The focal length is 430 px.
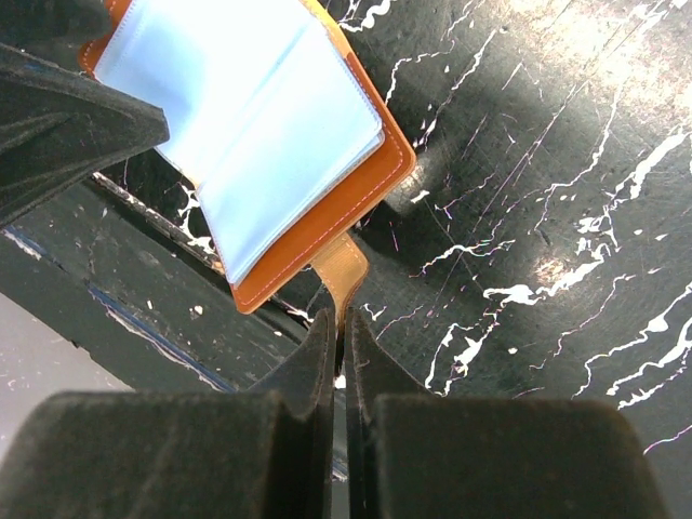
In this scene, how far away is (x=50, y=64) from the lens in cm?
12.2

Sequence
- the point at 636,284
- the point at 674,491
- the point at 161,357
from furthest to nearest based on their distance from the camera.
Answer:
the point at 161,357 → the point at 674,491 → the point at 636,284

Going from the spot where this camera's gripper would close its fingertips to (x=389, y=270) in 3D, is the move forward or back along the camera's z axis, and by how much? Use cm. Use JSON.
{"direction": "forward", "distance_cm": 5.7}

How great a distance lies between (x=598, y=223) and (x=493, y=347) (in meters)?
0.074

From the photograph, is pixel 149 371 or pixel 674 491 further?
pixel 149 371

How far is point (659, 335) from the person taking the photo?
180 millimetres

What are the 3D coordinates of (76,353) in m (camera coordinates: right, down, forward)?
(-0.195, 0.064, 0.303)

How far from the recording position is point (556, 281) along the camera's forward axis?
184 millimetres

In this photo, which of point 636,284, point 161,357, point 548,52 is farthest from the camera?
point 161,357

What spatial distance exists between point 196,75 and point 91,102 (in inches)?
2.47

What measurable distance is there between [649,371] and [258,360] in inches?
7.94

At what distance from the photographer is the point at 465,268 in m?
0.194

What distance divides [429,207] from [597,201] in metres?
0.066

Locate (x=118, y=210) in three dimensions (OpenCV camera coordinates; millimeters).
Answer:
(-133, -31, 246)

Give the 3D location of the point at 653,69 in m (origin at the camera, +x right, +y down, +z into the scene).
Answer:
(0.107, -0.068, 0.147)

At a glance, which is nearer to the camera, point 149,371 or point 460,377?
point 460,377

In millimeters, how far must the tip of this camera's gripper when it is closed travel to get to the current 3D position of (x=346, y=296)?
11

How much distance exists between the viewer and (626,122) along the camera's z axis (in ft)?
0.507

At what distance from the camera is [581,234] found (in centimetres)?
17.4

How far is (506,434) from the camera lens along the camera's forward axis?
31 millimetres

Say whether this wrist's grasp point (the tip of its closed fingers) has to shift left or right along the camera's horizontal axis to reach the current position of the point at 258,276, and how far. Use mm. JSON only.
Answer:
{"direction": "left", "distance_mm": 34}

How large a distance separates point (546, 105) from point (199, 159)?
150mm

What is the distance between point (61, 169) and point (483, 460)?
0.162 metres

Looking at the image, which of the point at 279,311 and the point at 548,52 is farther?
the point at 279,311

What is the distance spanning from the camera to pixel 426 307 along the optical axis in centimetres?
20.7

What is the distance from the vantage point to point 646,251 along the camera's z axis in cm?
16.9

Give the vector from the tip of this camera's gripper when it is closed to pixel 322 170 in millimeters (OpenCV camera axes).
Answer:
(-7, -54, 4)
